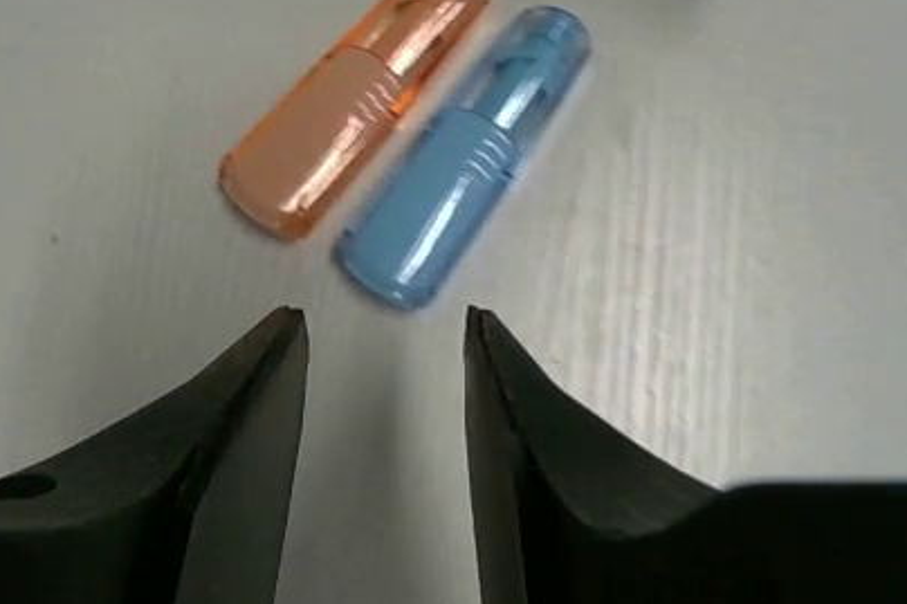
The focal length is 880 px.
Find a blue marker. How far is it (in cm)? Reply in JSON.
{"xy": [402, 243], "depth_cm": 20.6}
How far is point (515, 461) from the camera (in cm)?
8.5
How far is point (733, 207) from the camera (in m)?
0.219
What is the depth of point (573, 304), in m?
0.216
